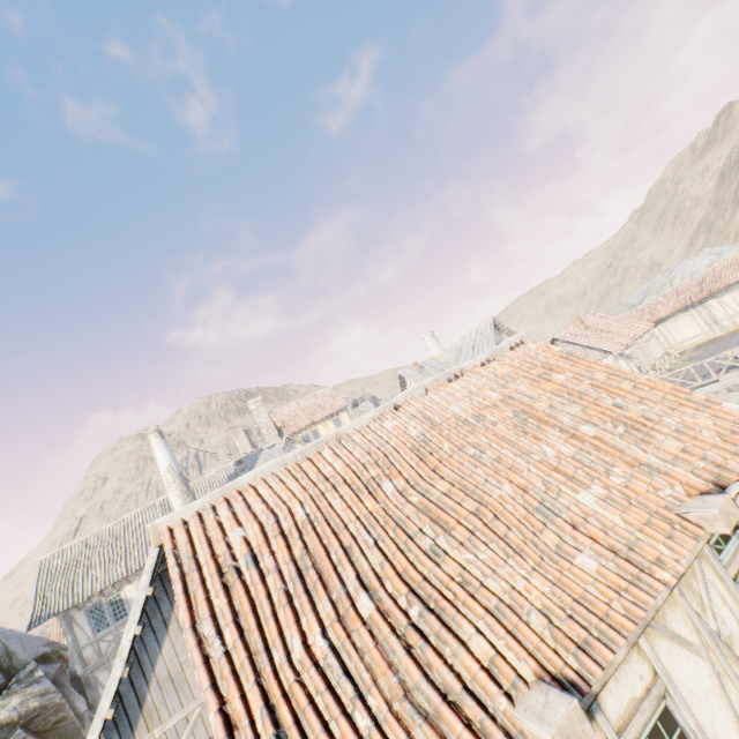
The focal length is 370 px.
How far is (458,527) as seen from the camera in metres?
4.40

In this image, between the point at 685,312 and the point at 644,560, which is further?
the point at 685,312

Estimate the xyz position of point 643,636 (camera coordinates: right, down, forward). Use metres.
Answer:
(2.52, 2.46, 3.39)

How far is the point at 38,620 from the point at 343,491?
67.7ft

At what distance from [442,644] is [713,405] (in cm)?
548

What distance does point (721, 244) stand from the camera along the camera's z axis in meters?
59.8

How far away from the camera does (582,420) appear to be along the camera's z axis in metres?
5.80

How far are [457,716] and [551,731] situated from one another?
0.70 m

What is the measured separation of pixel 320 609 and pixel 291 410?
33517 millimetres

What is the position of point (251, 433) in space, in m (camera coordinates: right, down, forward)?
(-23.04, 12.48, 71.94)

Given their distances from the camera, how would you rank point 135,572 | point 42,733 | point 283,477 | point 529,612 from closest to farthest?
point 529,612 → point 283,477 → point 42,733 → point 135,572

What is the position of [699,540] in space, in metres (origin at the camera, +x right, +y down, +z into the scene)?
(3.57, 1.86, 4.00)

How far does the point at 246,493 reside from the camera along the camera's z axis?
535 cm

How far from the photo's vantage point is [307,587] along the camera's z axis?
13.3ft

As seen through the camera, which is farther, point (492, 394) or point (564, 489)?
point (492, 394)

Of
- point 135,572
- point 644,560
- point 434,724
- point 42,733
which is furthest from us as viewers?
point 135,572

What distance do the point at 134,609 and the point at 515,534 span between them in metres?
5.10

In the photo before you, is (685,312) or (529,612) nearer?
(529,612)

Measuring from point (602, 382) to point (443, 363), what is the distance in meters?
29.6

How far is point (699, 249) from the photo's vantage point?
6944cm

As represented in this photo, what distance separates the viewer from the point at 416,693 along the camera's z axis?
314 centimetres

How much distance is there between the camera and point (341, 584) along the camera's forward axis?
398cm

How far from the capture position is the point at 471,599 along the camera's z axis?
12.1 ft
